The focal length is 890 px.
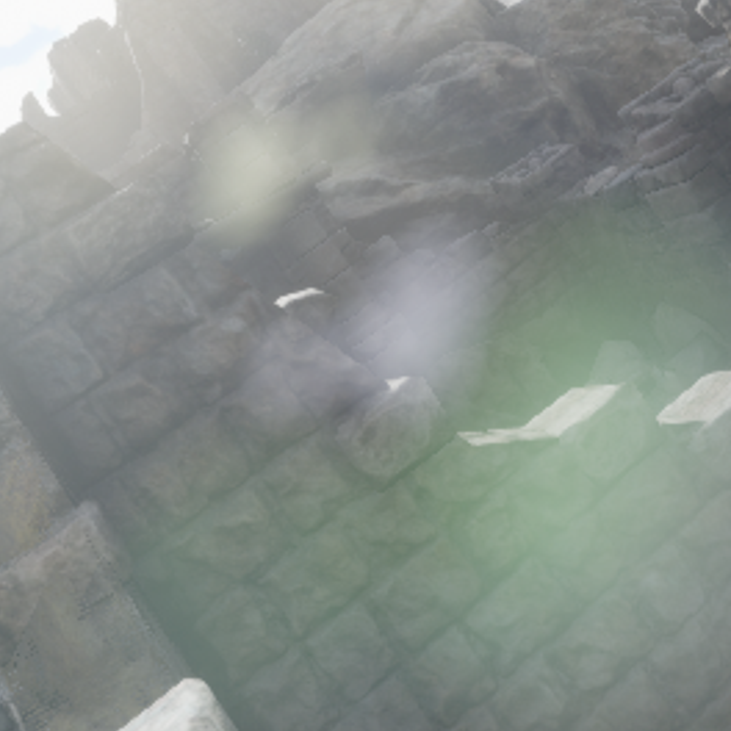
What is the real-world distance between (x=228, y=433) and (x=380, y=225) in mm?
14405

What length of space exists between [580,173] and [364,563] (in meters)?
12.9

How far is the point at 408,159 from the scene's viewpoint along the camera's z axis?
2137 centimetres

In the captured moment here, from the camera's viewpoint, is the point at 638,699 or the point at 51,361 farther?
the point at 638,699

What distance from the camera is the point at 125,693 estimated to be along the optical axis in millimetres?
4304

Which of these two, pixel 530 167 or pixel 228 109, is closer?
pixel 228 109

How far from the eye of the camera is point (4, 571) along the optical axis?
4.50 m

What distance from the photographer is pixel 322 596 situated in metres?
5.49

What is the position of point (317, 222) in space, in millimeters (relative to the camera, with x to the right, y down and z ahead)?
(-879, -2560, 15256)

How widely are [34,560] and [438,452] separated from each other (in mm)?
2453

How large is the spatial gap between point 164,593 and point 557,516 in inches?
97.7

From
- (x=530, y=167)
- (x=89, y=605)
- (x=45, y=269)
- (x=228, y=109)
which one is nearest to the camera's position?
(x=89, y=605)

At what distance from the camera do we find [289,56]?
84.9 feet

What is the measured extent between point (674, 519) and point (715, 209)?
7.09 metres

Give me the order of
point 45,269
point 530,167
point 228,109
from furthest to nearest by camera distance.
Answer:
point 530,167 → point 228,109 → point 45,269

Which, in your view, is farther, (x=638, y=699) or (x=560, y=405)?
(x=560, y=405)

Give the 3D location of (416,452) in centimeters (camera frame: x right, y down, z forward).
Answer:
(30, 50, 564)

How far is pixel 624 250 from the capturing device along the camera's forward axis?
1580 cm

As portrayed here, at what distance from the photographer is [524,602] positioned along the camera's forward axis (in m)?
5.82

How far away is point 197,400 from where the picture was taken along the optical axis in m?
5.32

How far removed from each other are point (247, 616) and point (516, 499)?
1.80m

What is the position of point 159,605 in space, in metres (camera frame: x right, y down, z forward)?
(-1.19, 1.32, 5.24)

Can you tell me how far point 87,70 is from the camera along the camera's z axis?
37.1 metres
